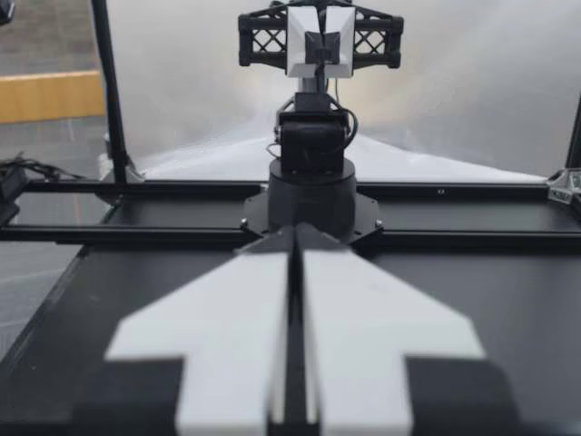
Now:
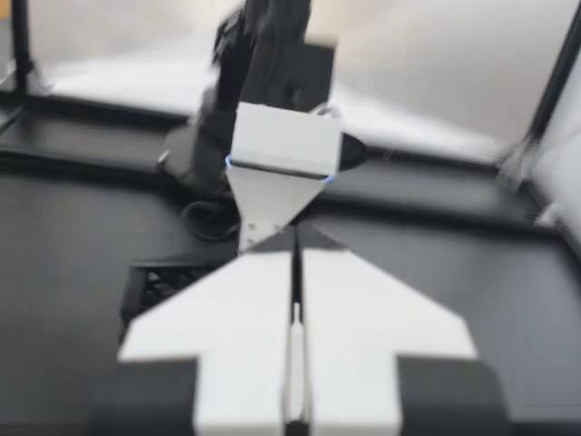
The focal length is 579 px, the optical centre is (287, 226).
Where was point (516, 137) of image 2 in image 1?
[561, 159]
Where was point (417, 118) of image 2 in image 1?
[464, 155]
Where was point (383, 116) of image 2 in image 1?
[433, 158]
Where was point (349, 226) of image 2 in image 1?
[411, 258]
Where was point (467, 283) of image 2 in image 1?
[524, 295]
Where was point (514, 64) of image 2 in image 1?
[545, 94]
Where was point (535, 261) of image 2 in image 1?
out of view
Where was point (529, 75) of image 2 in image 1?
[562, 102]
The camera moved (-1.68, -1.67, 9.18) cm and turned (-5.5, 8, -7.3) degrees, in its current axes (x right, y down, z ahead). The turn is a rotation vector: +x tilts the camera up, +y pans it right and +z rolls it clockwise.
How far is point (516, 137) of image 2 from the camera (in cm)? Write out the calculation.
In image 1: (561, 159)
Lens distortion: small
With the camera's turn undone = (561, 159) rotated by (5.5, -8, 7.3) degrees = (480, 136)
Shift in x = 480 - 516 = -36 px
Pixels from centre = 480 - 287 = 193 px
Depth = (focal length * move right - pixels from centre * move ahead) / shift = (579 * (-1.68) - 193 * 9.18) / (-36) = (-972.72 - 1771.74) / (-36) = -2744.46 / (-36) = 76.2 cm
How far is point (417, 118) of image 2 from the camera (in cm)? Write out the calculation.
In image 1: (464, 155)
Lens distortion: small
With the camera's turn undone = (464, 155) rotated by (5.5, -8, 7.3) degrees = (392, 119)
Shift in x = 392 - 417 = -25 px
Pixels from centre = 392 - 287 = 105 px
Depth = (focal length * move right - pixels from centre * move ahead) / shift = (579 * (-1.68) - 105 * 9.18) / (-25) = (-972.72 - 963.9) / (-25) = -1936.62 / (-25) = 77.5 cm
